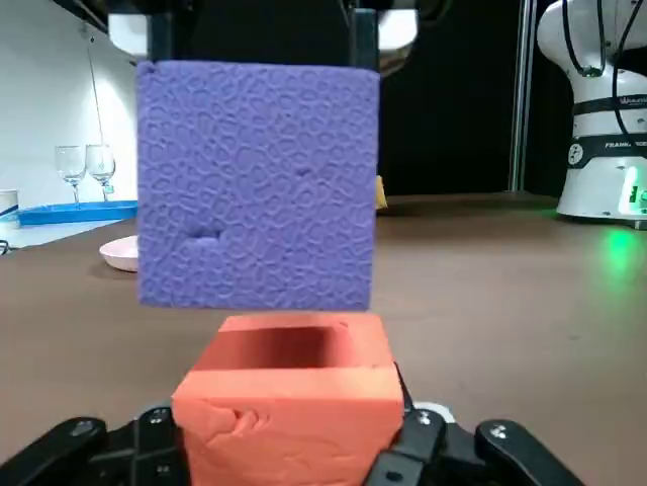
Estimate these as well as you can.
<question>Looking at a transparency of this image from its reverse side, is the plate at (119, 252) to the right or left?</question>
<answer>right</answer>
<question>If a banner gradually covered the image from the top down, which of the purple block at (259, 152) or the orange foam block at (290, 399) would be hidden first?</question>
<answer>the purple block</answer>
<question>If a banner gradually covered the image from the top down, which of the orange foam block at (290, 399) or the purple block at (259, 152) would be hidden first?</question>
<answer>the purple block</answer>
